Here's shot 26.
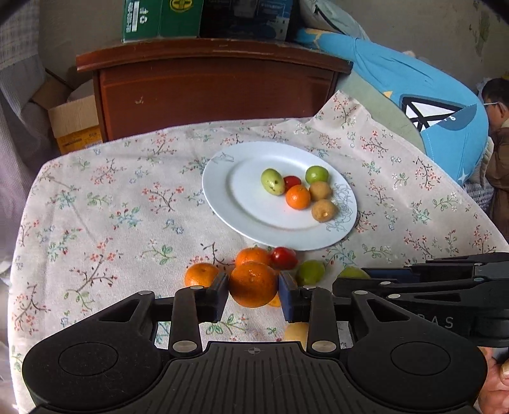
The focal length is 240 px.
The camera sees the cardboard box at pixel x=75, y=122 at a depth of 14.3 in.
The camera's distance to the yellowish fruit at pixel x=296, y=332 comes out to 6.7 in.
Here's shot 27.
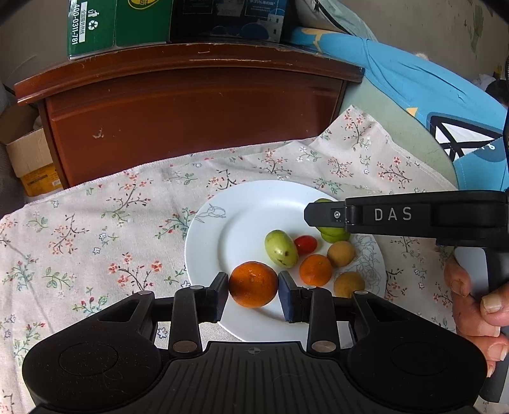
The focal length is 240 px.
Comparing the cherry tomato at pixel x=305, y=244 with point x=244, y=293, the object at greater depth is the cherry tomato at pixel x=305, y=244.
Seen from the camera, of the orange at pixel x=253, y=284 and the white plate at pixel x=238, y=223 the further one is the white plate.
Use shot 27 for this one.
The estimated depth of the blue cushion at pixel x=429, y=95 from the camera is 9.1 in.
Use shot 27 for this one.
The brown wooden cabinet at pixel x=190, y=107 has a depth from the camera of 10.4 in.
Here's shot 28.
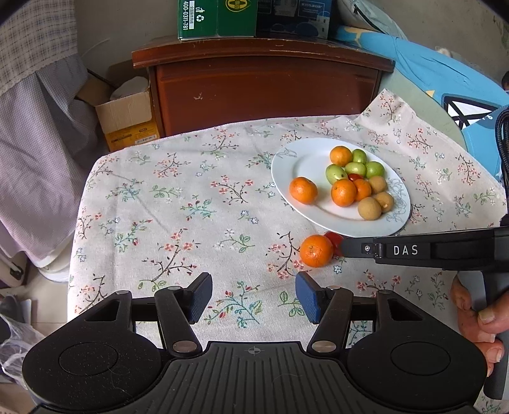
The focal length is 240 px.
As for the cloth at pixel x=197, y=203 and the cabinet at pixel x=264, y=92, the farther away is the cabinet.
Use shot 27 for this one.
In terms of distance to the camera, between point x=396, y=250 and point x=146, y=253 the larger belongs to point x=396, y=250.
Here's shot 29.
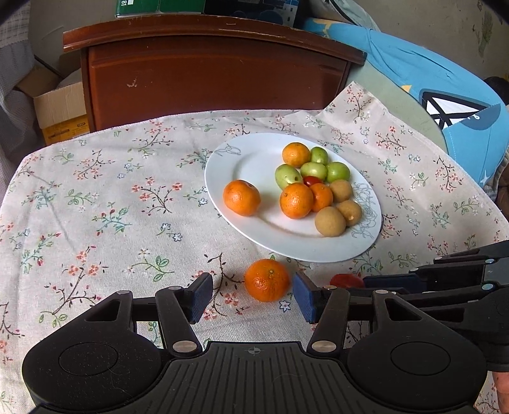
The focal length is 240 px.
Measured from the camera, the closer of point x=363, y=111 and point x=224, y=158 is point x=224, y=158.
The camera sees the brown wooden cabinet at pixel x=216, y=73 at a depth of 11.8 in.
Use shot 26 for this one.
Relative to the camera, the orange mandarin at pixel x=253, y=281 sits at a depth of 5.5 in.
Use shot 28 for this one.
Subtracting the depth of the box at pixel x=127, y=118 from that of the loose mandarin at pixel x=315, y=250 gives -8.2 in.
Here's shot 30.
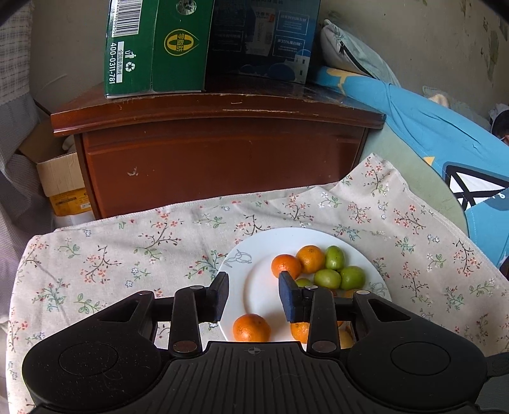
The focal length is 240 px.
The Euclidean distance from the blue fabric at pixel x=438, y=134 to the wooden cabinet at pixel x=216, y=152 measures 12.9 in.
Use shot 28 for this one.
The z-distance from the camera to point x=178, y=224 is 10.2 in.
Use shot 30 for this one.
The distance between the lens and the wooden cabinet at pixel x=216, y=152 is 11.9 in.
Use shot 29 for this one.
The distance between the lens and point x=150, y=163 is 10.0 in.
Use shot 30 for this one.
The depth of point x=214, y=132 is 11.0 in.
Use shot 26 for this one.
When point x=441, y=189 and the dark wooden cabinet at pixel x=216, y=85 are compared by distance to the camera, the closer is point x=441, y=189.
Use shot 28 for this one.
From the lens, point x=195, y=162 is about 13.2 in away.
